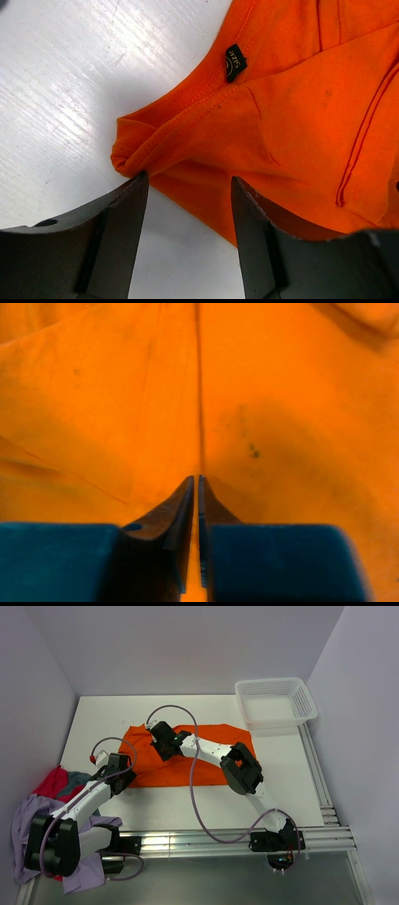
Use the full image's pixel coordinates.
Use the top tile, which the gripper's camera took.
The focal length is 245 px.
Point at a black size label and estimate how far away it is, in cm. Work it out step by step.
Pixel: (234, 62)
Endpoints: (236, 43), (237, 76)
Span in the image = √((237 - 236)² + (76 - 43)²) = 33 px
Physical span ≈ 1.9 cm
Distance from the camera = focal length × physical span / span in the image = 245 × 1.9 / 33 = 14.1 cm
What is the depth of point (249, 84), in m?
0.148
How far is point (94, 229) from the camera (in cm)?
7.6
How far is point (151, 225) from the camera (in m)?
0.177
